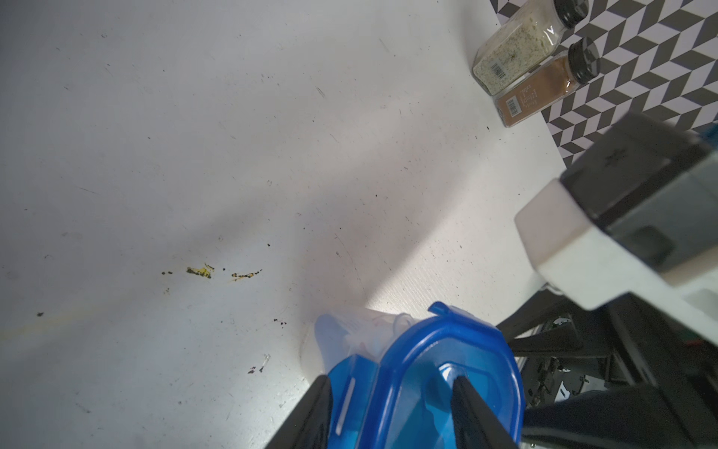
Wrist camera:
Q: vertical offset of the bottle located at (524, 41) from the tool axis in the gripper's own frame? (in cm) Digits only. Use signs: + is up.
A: 14.9
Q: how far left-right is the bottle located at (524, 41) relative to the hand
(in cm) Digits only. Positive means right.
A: 16.2
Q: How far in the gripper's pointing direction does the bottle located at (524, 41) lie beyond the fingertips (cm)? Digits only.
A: 28.8
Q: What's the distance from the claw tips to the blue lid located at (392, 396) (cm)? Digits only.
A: 0.6
